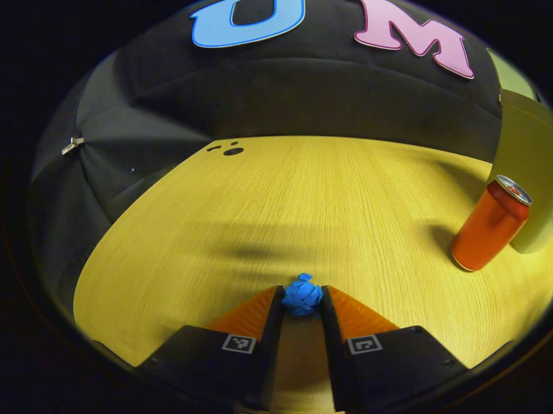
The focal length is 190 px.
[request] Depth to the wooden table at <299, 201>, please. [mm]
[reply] 249
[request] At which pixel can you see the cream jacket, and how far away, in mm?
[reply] Not visible
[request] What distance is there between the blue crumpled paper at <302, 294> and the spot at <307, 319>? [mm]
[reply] 29
